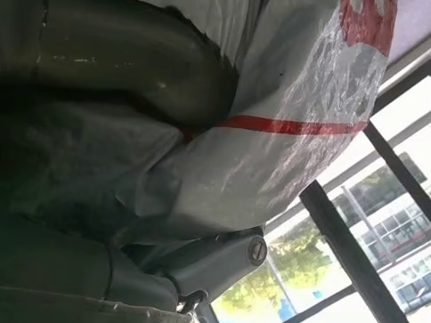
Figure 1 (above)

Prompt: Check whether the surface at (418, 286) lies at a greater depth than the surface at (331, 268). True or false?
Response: false

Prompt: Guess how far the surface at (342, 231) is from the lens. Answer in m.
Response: 2.86 m.

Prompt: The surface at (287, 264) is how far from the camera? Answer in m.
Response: Around 3.19 m.

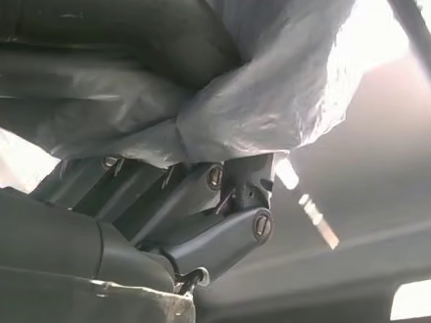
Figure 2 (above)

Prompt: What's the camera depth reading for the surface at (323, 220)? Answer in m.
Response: Approximately 3.72 m.

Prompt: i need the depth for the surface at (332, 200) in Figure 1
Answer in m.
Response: 2.99 m, roughly.

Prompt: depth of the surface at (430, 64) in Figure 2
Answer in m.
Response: 2.74 m.

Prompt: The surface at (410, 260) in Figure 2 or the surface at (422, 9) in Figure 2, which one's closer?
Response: The surface at (422, 9) in Figure 2, it seems.

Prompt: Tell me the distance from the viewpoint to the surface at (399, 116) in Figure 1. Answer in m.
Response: It's 2.76 m away.

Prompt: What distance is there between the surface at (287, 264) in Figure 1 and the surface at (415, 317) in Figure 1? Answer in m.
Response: They're about 1.03 m apart.

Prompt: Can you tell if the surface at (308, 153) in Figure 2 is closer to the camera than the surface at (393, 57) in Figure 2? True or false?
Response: false

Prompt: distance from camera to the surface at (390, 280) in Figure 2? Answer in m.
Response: 3.41 m from the camera.

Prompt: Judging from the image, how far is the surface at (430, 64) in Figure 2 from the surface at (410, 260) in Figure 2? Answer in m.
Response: The distance is about 1.53 m.

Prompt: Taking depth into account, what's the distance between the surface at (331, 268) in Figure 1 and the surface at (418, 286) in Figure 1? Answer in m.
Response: Approximately 0.65 m.

